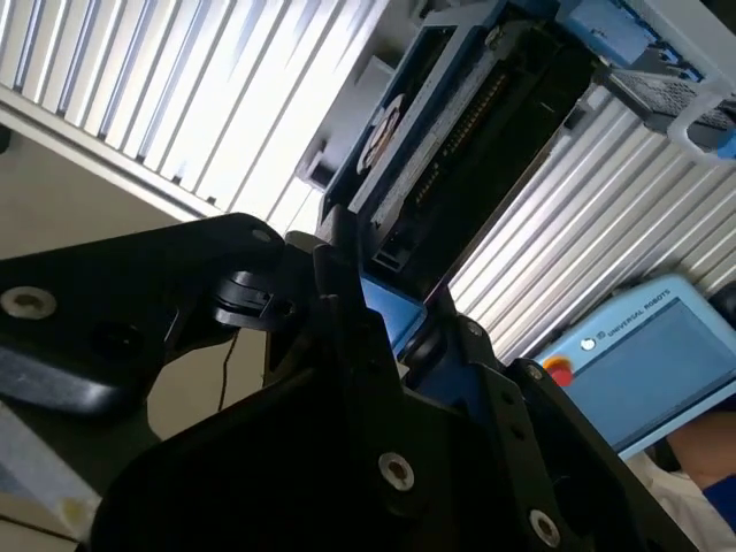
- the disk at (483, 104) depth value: 12.5 cm
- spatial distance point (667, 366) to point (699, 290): 9.9 cm
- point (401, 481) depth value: 6.5 cm
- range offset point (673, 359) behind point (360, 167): 34.6 cm
